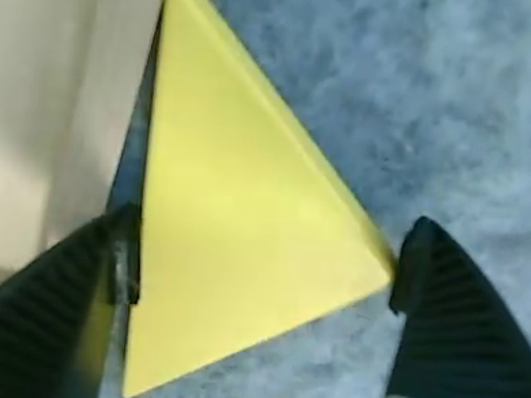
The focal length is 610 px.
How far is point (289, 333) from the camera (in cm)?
13.8
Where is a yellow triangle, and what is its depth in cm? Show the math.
Location: (258, 241)
Opposite edges: (146, 182), (358, 205)
Apparent size = √((358 - 146)² + (205 - 182)²) = 213 px
Physical size ≈ 3.8 cm
Distance = focal length × physical size / apparent size = 610 × 3.8 / 213 = 10.9 cm
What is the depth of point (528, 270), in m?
0.127
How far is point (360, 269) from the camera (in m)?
0.111
